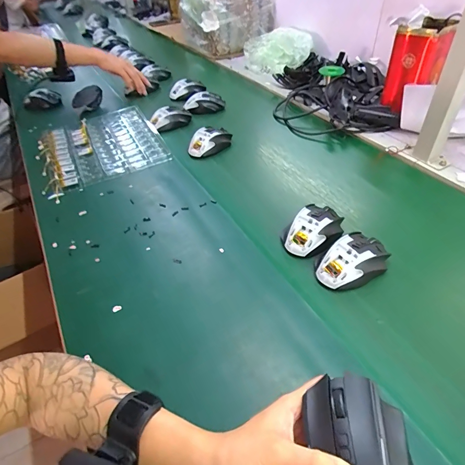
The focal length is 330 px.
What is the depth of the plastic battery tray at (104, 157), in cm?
79.3
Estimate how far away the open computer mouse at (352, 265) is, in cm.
48.2
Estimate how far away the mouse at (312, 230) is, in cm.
53.2
